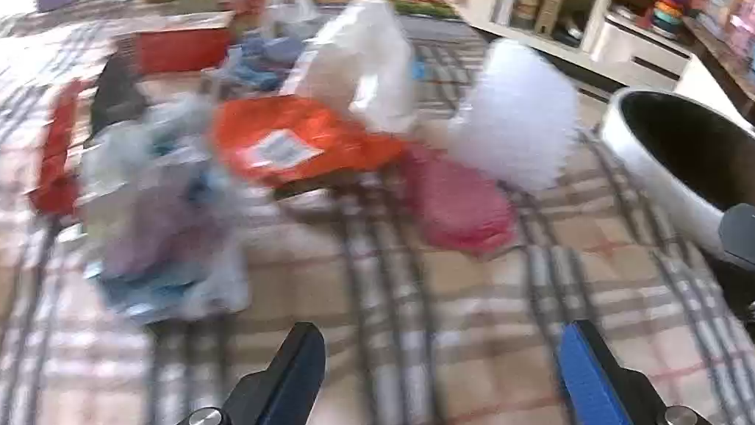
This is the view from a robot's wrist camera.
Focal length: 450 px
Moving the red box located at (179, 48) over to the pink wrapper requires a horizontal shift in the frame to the right.
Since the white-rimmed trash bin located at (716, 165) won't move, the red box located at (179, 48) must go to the right in the image to meet it.
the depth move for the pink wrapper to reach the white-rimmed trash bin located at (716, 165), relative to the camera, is farther
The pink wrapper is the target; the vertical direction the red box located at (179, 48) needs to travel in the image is down.
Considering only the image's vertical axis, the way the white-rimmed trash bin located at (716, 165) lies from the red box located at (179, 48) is down.
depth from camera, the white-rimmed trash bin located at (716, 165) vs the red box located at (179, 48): farther
